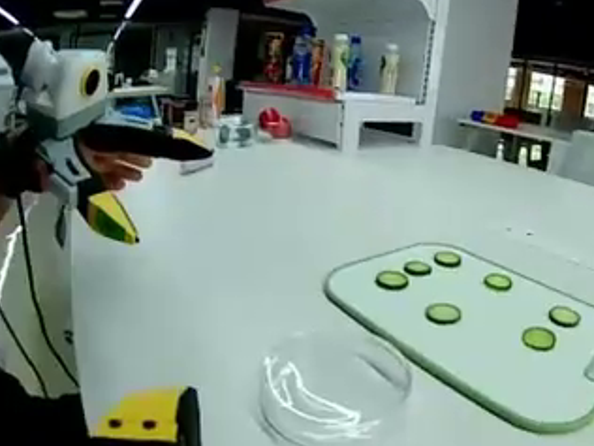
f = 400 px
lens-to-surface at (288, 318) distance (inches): 14
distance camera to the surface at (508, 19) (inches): 116
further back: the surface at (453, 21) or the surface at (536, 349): surface at (453, 21)
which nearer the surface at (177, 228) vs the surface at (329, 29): surface at (177, 228)
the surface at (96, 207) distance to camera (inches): 11
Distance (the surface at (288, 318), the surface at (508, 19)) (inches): 148
